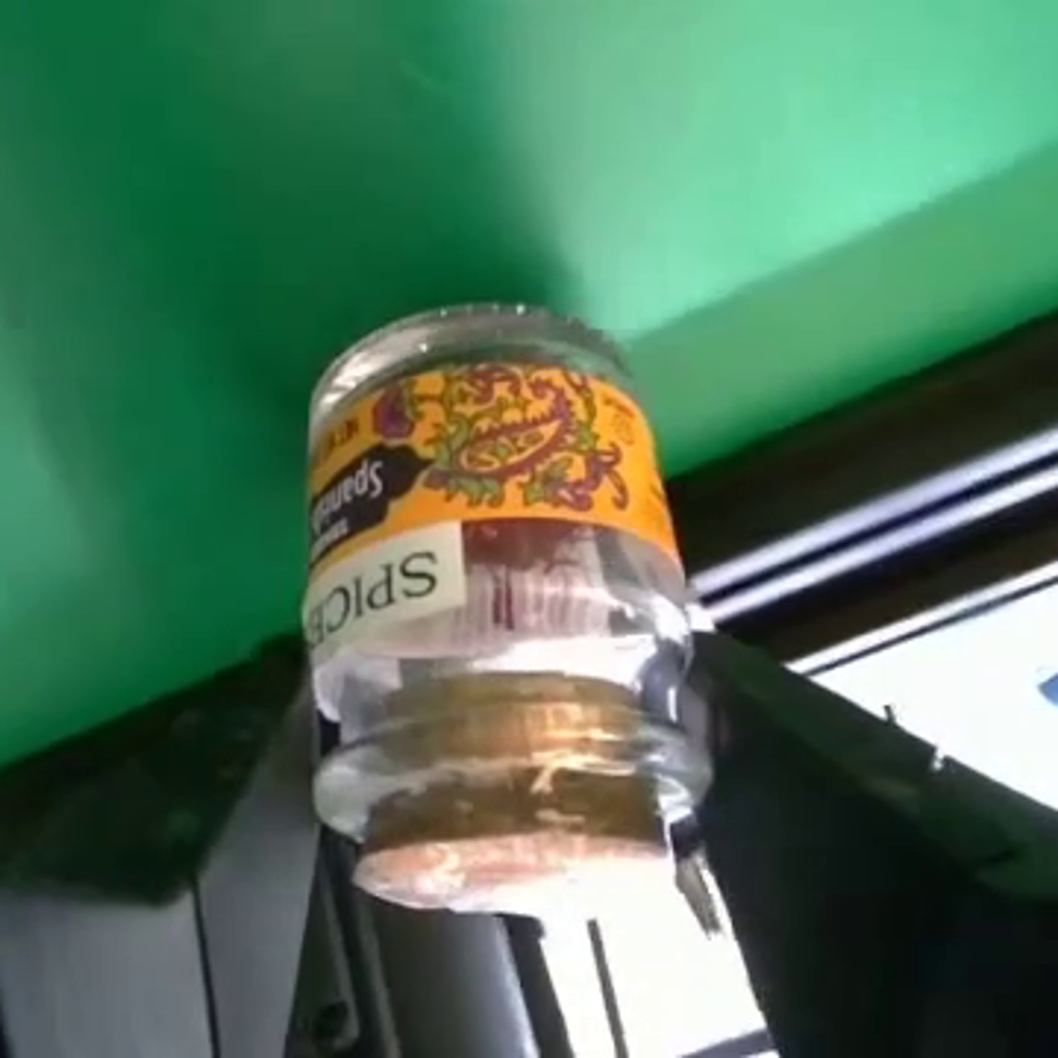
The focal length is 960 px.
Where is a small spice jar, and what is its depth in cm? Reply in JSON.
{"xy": [486, 601], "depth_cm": 9.0}
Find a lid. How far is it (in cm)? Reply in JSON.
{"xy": [498, 745], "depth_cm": 8.5}
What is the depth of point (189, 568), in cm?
15.2
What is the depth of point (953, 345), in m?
0.148
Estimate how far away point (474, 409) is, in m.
0.099
